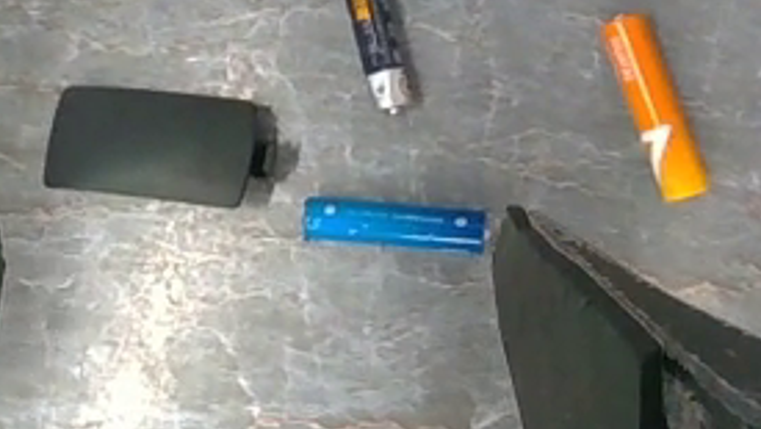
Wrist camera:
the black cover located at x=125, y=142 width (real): 27 mm
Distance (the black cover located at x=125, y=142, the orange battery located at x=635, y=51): 124 mm
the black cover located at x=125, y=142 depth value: 274 mm
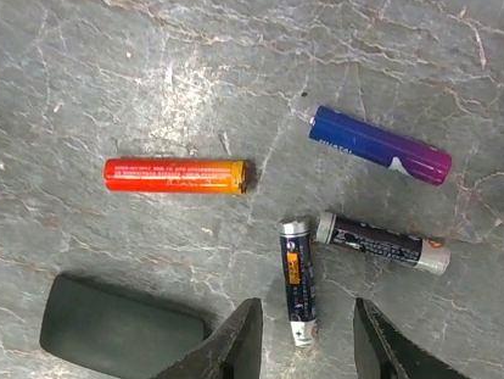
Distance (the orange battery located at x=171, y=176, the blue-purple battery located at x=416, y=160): 73 mm
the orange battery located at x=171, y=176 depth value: 143 mm
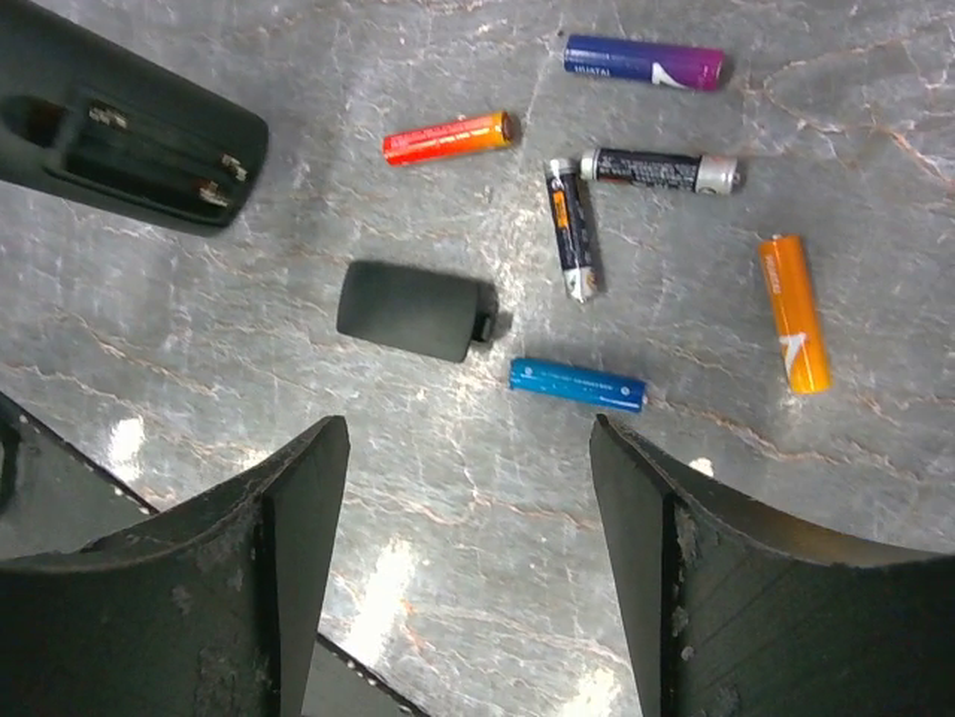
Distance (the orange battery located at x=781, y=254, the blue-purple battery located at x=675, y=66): 58 mm
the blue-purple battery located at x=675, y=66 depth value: 156 mm
